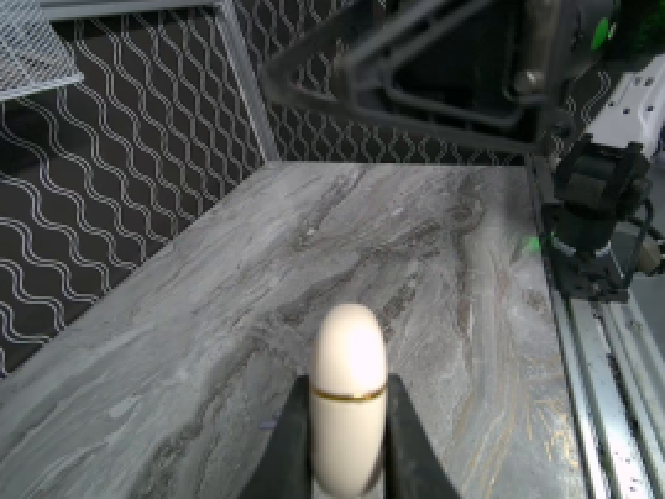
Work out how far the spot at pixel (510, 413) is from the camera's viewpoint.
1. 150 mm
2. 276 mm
2
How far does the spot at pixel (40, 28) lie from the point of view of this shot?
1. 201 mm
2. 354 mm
2
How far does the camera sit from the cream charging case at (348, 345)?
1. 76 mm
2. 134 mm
1
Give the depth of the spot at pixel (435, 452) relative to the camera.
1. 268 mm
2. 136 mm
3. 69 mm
1
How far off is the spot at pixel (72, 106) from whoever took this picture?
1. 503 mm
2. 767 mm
1
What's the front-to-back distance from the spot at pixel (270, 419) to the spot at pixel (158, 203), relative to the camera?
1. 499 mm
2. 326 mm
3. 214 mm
2
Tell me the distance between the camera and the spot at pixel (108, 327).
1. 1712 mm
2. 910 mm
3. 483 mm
3
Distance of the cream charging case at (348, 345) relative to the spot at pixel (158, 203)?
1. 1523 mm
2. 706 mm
2
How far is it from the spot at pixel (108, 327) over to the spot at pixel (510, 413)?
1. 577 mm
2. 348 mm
1
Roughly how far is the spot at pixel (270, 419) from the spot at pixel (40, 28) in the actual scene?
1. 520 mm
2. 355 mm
1
